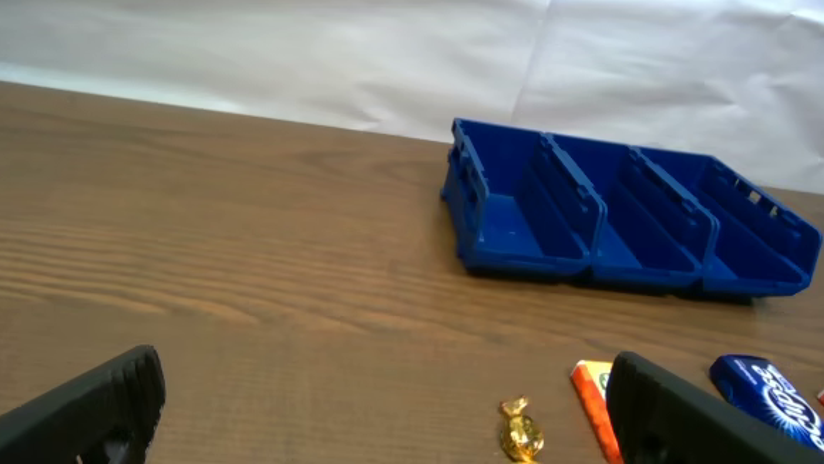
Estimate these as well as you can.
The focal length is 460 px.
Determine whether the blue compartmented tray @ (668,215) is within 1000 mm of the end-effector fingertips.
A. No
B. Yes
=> B. Yes
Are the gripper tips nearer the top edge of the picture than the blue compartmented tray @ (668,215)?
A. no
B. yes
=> A. no
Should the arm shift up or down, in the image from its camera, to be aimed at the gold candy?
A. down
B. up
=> A. down
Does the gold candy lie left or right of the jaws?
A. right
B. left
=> A. right
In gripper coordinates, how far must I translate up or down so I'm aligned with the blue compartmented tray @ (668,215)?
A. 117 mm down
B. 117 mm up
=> A. 117 mm down
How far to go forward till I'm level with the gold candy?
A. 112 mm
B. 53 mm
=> A. 112 mm
